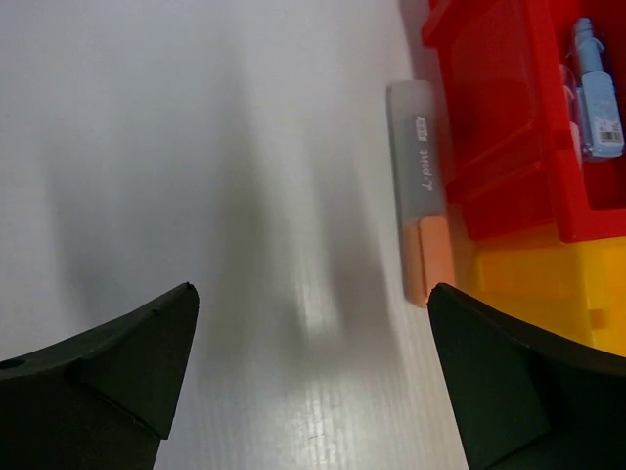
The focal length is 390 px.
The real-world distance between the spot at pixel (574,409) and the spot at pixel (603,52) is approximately 24 centimetres.
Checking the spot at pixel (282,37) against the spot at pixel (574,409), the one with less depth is the spot at pixel (574,409).
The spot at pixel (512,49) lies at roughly 15 centimetres from the camera.
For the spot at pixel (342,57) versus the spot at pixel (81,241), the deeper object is the spot at pixel (342,57).
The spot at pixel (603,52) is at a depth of 22 centimetres.
